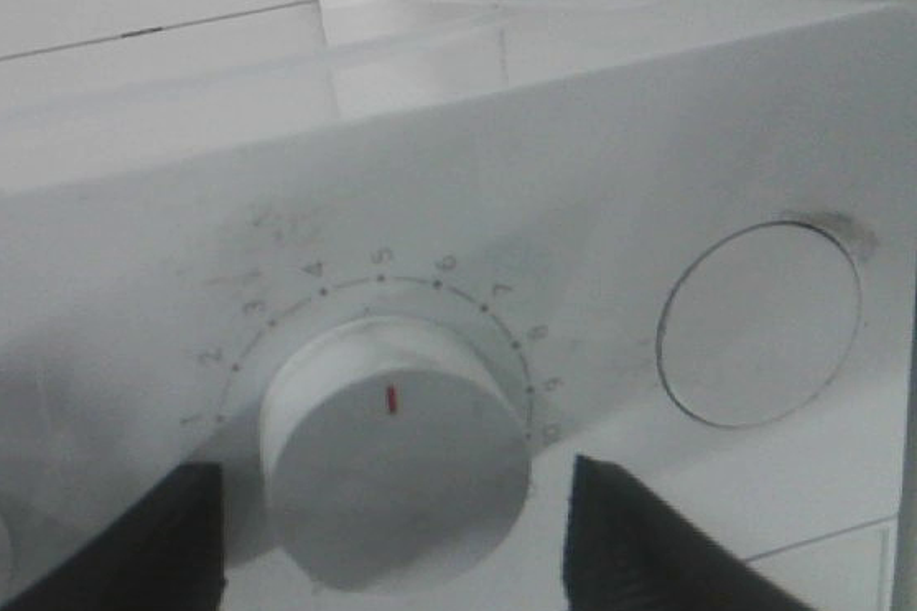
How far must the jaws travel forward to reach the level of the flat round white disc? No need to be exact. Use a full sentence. The forward distance from the fingertips along the approach axis to the flat round white disc is 21 millimetres.
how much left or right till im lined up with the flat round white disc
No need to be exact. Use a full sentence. Compared with the fingertips, the flat round white disc sits off to the side by 60 millimetres right.
